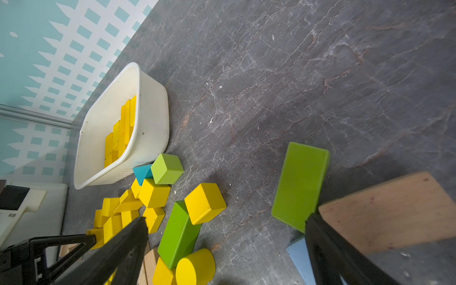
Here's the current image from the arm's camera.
What horizontal-and-vertical displacement aligns the gripper with the pale blue block seen at column 300, row 256?
[A] right 5.8 cm; down 4.5 cm
[B] right 5.8 cm; up 4.5 cm
[C] left 5.8 cm; down 4.5 cm
[D] left 5.8 cm; up 4.5 cm
A
Estimate how far from the lens the flat green block seen at column 301, row 185 is.
[A] 11.9 cm
[B] 22.0 cm
A
Lateral shift needed to align the end effector with the flat green block seen at column 301, row 185?
[A] left 5.7 cm
[B] right 5.7 cm
B
I'd like the distance from the camera to the pale blue block seen at column 300, row 256.
[A] 12.4 cm
[B] 5.6 cm
A
Tell me the up/down offset of the flat green block seen at column 301, row 185 relative to the end effector's line of sight in the wrist image. Use cm.
Up 0.5 cm
